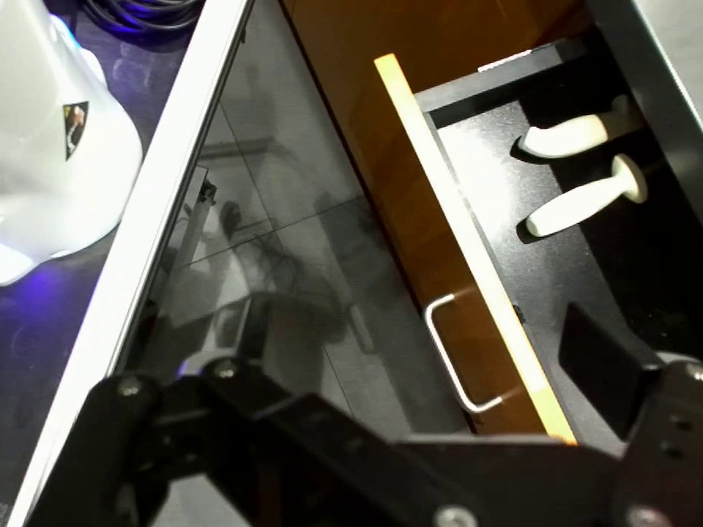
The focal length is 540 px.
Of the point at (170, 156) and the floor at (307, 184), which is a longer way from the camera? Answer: The floor at (307, 184)
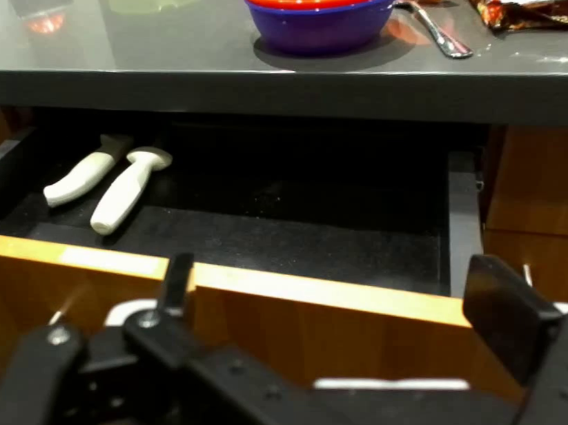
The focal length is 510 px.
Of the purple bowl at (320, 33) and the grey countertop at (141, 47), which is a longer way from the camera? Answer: The grey countertop
